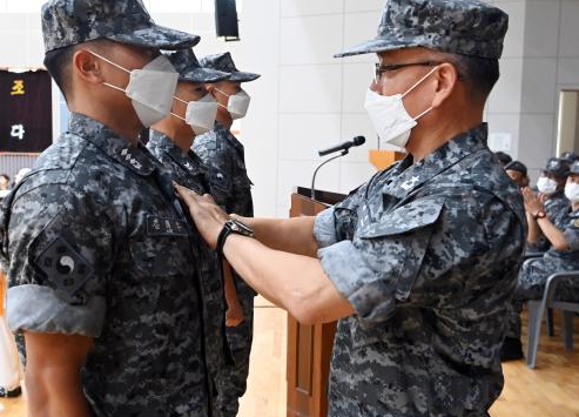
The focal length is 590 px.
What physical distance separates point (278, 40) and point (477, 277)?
6.71m

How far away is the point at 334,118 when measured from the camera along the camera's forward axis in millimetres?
7383

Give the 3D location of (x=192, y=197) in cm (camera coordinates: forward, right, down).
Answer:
(140, -23, -3)

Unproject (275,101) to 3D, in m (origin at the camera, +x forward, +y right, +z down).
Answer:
(7.53, -0.18, -1.37)

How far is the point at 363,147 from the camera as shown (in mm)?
7239

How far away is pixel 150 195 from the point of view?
4.12 feet

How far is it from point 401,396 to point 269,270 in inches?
16.0

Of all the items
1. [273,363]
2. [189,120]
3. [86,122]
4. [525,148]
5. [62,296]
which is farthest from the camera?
[525,148]

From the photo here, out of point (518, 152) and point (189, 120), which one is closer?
point (189, 120)

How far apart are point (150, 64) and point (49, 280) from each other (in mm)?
555

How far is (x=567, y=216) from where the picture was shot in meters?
4.67

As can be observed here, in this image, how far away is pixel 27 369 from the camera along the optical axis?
43.2 inches

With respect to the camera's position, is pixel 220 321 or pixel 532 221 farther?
pixel 532 221

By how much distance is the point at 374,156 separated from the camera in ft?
18.6

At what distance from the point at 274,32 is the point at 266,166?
5.62ft

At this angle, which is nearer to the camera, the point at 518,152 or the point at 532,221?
the point at 532,221

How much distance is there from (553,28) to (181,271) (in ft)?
21.5

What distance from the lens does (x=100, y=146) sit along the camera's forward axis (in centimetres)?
125

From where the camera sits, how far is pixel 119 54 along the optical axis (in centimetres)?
127

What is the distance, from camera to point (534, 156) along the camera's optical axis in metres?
6.77

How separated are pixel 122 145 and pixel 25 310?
42 centimetres

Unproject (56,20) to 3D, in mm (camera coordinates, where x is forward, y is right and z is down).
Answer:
(1234, -499, -403)

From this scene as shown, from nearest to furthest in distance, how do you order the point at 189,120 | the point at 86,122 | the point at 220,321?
the point at 86,122, the point at 220,321, the point at 189,120
